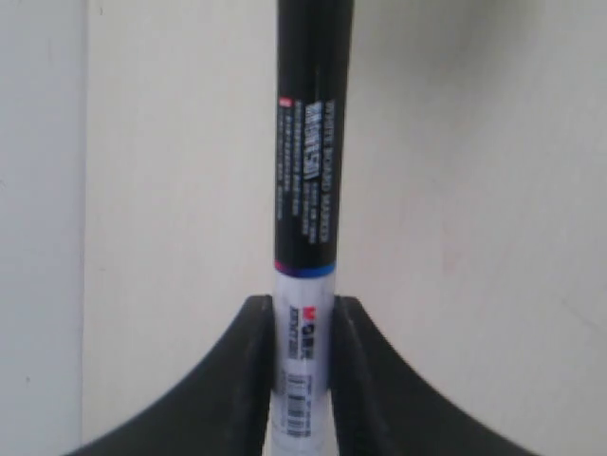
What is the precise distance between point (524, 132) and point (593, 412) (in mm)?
76

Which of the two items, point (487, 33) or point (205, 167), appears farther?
point (205, 167)

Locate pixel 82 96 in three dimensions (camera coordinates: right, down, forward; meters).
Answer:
(-0.115, -0.058, 0.247)

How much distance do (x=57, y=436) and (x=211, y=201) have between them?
23.9 centimetres

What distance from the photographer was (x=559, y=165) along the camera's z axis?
0.12 m

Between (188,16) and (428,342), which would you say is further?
(188,16)

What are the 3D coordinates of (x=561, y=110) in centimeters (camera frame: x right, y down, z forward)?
(6.4, -2.4, 11.7)

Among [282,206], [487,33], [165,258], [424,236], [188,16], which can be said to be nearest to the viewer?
[282,206]

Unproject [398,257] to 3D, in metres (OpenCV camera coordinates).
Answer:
(0.032, 0.017, 0.152)

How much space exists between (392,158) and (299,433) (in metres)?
0.08

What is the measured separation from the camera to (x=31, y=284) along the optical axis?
0.871 ft

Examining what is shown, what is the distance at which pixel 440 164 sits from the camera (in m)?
0.14

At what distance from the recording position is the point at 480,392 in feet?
0.47

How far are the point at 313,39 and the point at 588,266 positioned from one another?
0.296 ft

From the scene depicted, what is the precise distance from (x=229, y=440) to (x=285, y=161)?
5.2 centimetres

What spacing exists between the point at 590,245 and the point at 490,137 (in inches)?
1.44

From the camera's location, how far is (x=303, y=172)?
0.09m

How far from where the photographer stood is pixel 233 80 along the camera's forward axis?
18.3 centimetres

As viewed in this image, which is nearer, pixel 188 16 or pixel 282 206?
pixel 282 206

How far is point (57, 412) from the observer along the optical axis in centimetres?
31.7

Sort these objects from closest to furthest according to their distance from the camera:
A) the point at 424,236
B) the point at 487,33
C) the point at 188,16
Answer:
the point at 487,33 → the point at 424,236 → the point at 188,16

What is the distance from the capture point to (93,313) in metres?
0.29

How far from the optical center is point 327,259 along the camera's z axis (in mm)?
101
